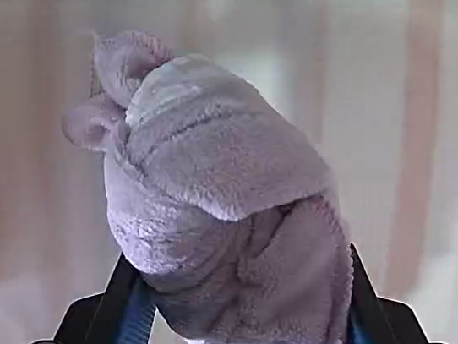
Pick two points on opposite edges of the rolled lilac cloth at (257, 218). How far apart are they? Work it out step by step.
Physical size ≈ 4.1 cm
Edge pixels: (150, 285), (330, 173)
Size in pixels = √((330 − 150)² + (285 − 173)²) = 212 px
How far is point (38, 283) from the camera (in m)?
0.197
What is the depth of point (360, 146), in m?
0.162
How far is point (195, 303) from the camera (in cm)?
9.7
